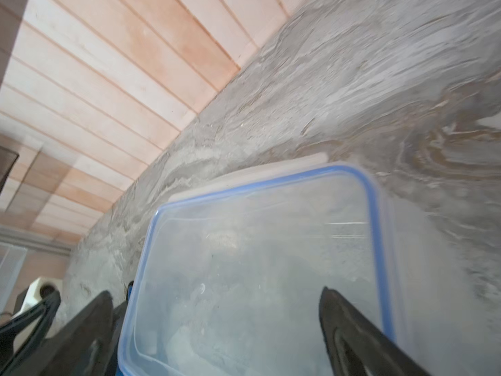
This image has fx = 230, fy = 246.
Please report the distance between the fingertips and the blue-rimmed lid. A rough figure will do. Answer: 188 millimetres
